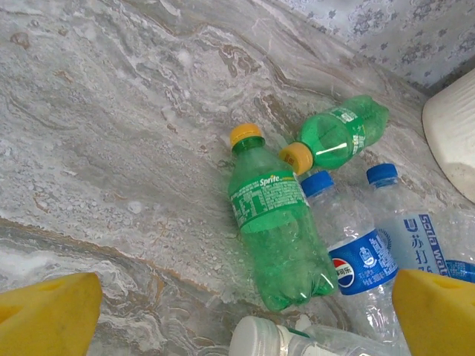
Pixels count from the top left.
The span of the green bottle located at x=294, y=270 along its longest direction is 156 mm.
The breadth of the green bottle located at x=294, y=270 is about 57 mm.
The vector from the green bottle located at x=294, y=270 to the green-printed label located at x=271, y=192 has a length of 59 mm.
